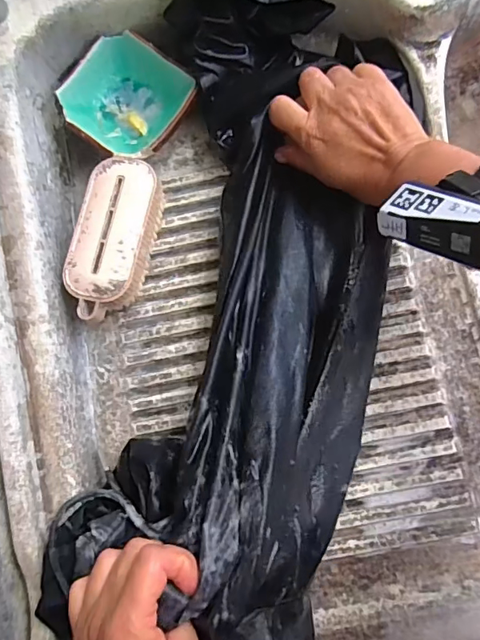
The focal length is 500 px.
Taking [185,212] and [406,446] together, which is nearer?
[406,446]

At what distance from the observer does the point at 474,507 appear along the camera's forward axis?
354 millimetres

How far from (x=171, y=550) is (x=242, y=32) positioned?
38.0 cm

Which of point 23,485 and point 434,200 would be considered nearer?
point 434,200

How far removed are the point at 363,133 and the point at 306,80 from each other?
65 mm

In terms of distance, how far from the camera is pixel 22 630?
342 millimetres

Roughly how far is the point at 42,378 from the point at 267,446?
0.173 metres

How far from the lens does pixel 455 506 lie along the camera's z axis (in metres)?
0.352

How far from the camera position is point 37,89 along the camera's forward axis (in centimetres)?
41.5

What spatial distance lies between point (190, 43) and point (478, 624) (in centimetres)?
46.6

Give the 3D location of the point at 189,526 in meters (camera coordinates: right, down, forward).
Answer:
(-0.030, 0.124, 0.297)

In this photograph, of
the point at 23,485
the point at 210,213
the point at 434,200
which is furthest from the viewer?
the point at 210,213

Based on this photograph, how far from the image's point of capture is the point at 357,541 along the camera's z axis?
35.5 centimetres

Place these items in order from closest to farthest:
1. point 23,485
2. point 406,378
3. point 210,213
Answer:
point 23,485, point 406,378, point 210,213

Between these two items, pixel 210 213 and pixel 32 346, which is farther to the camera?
pixel 210 213

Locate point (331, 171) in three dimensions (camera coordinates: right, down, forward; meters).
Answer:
(0.068, -0.110, 0.367)

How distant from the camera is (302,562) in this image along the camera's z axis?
31.5cm

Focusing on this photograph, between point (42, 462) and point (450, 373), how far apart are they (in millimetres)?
309

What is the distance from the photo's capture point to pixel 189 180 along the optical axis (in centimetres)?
42.8

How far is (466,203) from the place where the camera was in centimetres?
25.7

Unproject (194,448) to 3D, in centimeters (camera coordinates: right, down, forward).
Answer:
(-2.9, 8.2, 31.7)

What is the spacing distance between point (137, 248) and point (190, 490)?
0.602ft

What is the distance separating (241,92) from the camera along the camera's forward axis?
0.407 meters
